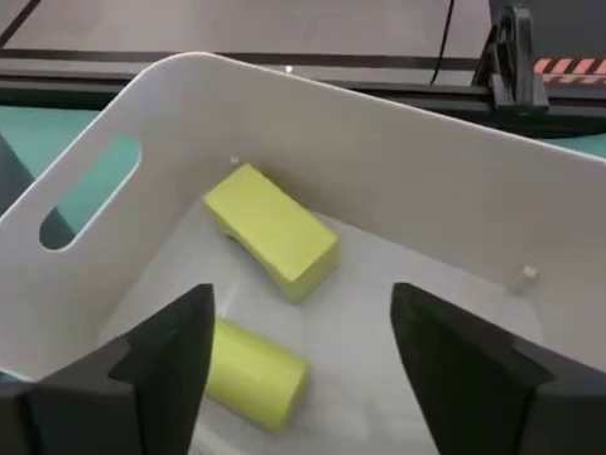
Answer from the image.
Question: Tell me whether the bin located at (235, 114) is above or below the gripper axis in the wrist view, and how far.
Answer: I'd say 1.6 in up.

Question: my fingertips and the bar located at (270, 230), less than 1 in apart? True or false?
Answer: False

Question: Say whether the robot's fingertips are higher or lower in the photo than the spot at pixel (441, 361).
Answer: In the photo, the robot's fingertips appear higher than the spot at pixel (441, 361).

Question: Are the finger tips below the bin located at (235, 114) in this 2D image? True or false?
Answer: True.

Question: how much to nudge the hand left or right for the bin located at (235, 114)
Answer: Best guess: 0.9 in left.

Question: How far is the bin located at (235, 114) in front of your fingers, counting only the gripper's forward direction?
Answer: 3.6 in or so.

